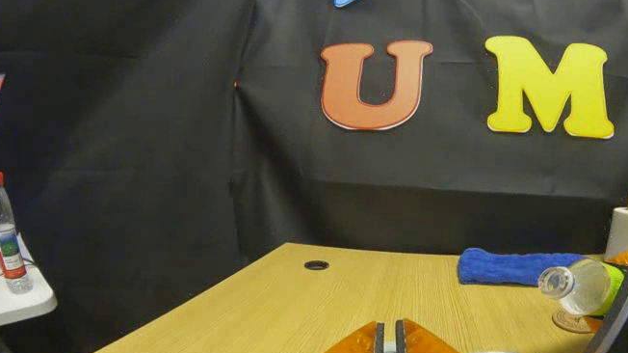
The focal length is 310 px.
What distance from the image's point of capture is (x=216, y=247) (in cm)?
88.1

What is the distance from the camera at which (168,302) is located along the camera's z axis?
0.748 m

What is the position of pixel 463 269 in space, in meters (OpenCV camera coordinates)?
(0.295, 0.213, 0.537)

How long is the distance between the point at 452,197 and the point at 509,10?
0.654 meters

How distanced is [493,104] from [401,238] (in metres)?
0.465

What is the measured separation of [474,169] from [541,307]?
0.416 m

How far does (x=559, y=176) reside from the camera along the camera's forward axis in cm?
57.1

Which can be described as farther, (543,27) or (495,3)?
(495,3)

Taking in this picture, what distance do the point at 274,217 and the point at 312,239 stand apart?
13.8cm

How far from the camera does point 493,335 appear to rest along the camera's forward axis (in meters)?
0.305

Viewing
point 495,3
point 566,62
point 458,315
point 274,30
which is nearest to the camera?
point 458,315

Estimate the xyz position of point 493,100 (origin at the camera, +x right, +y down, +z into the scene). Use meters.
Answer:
(0.441, -0.230, 0.662)

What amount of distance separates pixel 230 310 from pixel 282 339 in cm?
11.8

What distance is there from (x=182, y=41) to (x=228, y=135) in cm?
36.9

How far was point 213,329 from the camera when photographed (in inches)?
14.25

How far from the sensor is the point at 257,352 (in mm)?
312

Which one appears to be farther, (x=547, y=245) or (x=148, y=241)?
(x=148, y=241)

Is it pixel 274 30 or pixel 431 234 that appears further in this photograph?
pixel 274 30

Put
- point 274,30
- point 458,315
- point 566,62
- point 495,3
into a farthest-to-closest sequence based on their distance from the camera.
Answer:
point 274,30, point 495,3, point 566,62, point 458,315

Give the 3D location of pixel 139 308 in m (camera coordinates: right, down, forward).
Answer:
(-0.510, 0.381, 0.679)

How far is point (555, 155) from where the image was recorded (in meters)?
0.579

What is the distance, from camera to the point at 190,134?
0.832m

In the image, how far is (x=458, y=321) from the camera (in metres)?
0.360
